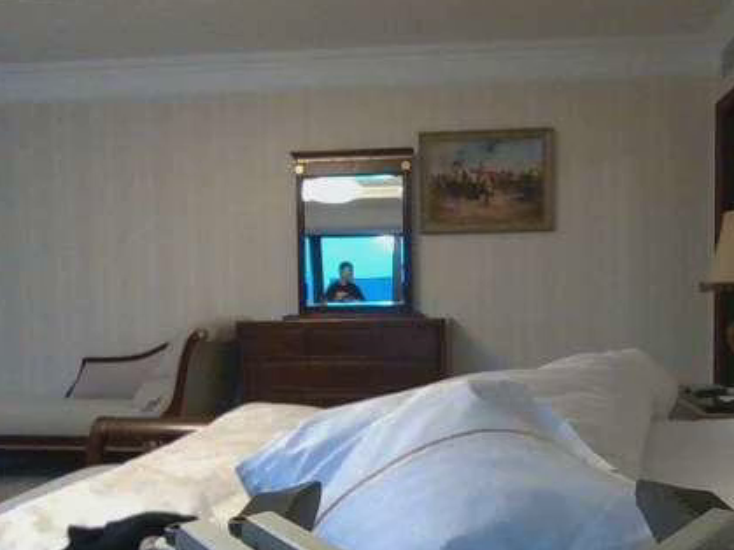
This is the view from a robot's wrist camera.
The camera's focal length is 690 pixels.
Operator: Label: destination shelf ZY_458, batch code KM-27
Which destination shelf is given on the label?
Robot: ZY_458
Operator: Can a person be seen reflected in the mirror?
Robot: Yes, a person is reflected.
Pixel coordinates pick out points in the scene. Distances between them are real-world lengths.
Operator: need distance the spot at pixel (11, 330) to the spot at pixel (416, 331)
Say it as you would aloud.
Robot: Two hundred sixty centimetres.
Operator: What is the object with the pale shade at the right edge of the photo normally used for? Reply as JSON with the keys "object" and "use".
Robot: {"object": "lamp", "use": "giving light"}
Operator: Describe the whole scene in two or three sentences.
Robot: This is a bedroom seen from over a bed, with pale pillows and rumpled bedding in the foreground and parts of a gripper at the bottom edge. Against the far wall stand a dark wooden chest of drawers with a mirror and an upholstered couch with wooden trim. A framed painting hangs beside the mirror, and a lamp is partly visible on the right.
